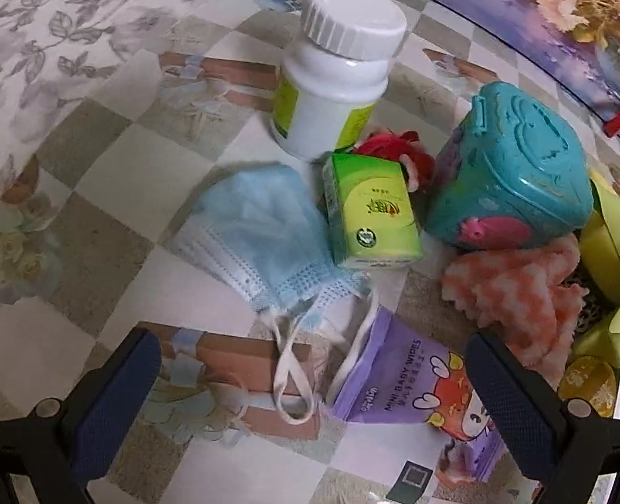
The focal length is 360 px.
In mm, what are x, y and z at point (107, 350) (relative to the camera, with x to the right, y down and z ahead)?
(-103, 52, 158)

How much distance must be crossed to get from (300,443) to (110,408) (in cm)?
11.4

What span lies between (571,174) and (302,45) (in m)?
0.158

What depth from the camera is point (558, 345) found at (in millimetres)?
154

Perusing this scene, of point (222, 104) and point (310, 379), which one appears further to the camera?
point (222, 104)

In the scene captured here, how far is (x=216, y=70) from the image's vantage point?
237mm

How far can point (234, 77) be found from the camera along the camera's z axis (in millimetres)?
237

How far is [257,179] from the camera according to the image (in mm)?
189

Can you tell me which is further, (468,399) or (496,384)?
(468,399)

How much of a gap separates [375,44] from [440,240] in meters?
0.133

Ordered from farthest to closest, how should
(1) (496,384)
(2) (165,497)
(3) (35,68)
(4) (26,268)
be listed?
1. (3) (35,68)
2. (4) (26,268)
3. (2) (165,497)
4. (1) (496,384)

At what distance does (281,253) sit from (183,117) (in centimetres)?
12.0

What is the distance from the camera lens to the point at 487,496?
16.6 cm

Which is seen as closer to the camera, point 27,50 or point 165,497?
point 165,497

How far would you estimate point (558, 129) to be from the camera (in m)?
0.163

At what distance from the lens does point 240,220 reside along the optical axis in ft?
0.569

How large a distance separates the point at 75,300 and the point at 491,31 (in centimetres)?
51.2

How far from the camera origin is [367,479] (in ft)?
0.529

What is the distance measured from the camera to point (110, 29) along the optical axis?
235mm

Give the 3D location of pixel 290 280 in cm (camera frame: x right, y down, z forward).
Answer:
(-1.0, 1.4, 17.6)

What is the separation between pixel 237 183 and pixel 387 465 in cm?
17.1

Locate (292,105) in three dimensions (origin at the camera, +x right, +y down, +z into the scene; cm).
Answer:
(-0.9, -7.9, 18.2)

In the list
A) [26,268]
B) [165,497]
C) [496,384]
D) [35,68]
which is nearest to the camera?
[496,384]
